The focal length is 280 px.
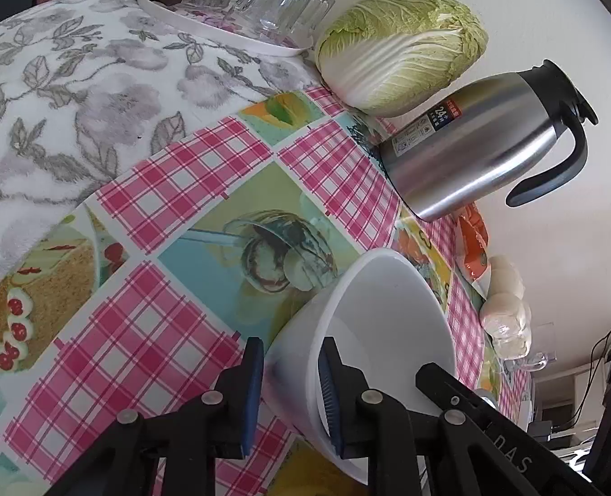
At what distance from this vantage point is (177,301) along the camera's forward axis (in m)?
0.12

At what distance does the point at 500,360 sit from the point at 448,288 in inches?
10.28

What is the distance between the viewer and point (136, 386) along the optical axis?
0.10 m

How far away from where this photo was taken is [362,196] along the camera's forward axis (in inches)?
9.89

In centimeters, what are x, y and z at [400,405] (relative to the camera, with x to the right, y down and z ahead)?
(2.9, 4.5, 6.9)

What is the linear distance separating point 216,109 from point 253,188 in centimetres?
7.7

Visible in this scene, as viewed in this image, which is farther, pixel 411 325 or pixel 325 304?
pixel 411 325

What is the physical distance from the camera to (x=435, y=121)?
264 mm

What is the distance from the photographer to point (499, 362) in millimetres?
383

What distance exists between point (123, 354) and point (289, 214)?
0.445ft

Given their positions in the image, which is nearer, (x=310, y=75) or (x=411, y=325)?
(x=411, y=325)

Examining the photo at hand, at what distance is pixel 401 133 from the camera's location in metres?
0.31

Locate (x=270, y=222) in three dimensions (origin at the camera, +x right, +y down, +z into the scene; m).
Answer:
(-0.022, -0.016, 0.178)

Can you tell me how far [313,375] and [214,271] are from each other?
86 millimetres

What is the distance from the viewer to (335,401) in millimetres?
74

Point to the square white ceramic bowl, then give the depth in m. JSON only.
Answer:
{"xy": [384, 339], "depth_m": 0.163}

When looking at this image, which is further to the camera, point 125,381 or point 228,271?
point 228,271

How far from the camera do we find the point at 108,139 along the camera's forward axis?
0.13m
